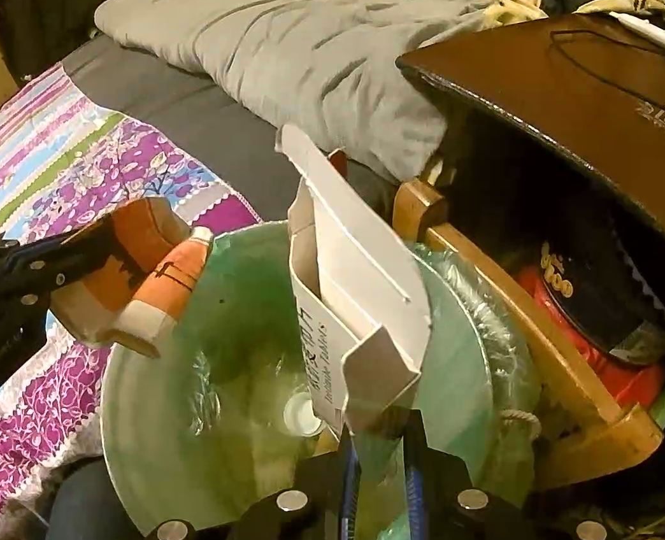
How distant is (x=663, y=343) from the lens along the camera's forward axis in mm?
319

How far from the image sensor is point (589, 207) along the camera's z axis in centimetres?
40.5

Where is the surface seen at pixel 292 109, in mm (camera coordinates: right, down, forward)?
(-48, -177, 406)

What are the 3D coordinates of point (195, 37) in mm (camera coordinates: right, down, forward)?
(-221, -365, 508)

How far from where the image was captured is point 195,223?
363 millimetres

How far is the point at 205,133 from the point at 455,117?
0.31 m

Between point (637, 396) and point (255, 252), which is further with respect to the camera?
point (637, 396)

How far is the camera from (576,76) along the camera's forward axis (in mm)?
292

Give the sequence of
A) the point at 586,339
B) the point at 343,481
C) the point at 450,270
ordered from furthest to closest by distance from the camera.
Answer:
the point at 586,339, the point at 450,270, the point at 343,481

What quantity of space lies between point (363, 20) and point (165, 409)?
43.9cm

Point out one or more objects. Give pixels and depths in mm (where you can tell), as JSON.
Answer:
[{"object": "green bin", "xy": [179, 400], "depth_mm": 271}, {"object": "white medicine box", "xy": [358, 305]}]

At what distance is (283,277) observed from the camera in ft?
1.00

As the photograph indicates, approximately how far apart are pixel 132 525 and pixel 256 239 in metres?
0.25

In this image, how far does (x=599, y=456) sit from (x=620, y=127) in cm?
25.8

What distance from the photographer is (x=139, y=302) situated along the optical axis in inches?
6.52

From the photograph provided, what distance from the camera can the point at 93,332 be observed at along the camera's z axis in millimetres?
157

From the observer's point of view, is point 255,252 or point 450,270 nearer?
point 450,270

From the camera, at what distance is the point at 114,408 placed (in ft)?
0.72
